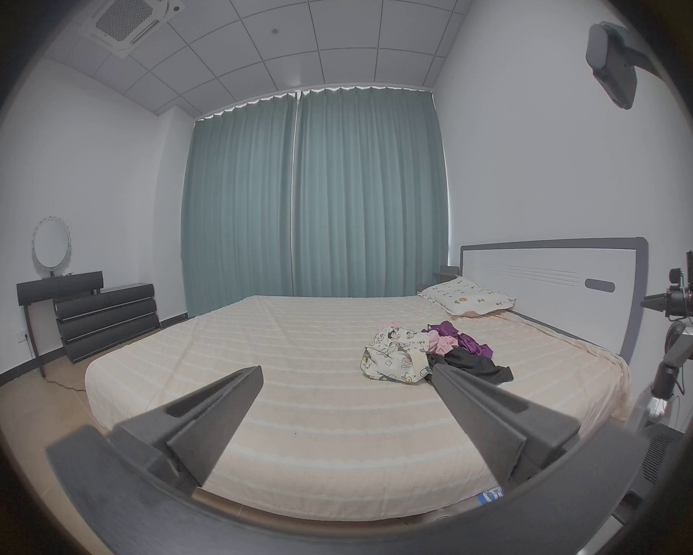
Between the point at (294, 304) and the point at (339, 438), the greater distance from the camera belongs to the point at (294, 304).
Of the point at (365, 440) and the point at (415, 247), the shallower in depth is the point at (365, 440).
The straight-line distance between the point at (415, 247) and the point at (339, 438) is 1.89 m.
distance from the point at (492, 263) to the point at (420, 231) is roughly 0.89 m
From the camera's viewpoint, the closer of the point at (492, 263) and the point at (420, 231) is the point at (492, 263).
In camera coordinates, the point at (321, 264) has a depth of 1.96 m.
The segment joining the point at (294, 304) and the point at (365, 440) has a length of 1.19 m.
